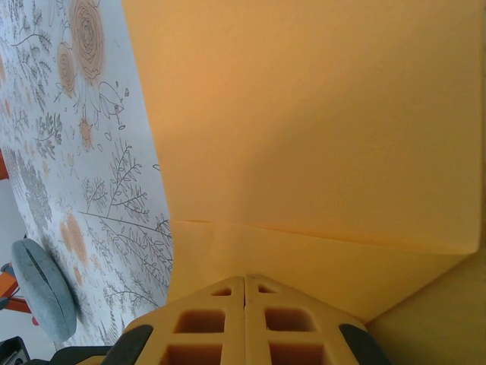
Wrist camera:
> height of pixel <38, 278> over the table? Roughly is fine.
2 cm
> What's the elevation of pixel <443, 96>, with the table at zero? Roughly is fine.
0 cm
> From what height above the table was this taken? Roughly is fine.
6 cm
